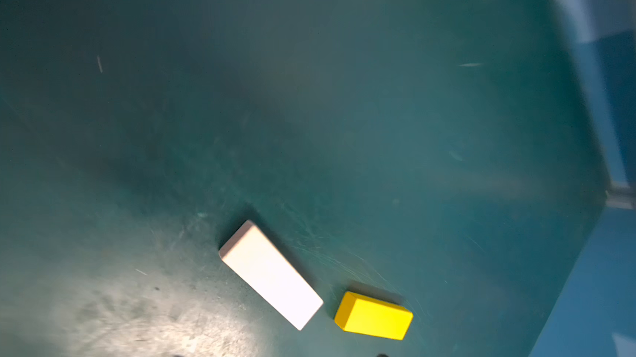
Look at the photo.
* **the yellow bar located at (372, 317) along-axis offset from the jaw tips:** 9.6 centimeters
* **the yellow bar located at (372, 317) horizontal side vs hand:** Right
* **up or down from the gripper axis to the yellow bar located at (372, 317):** Down
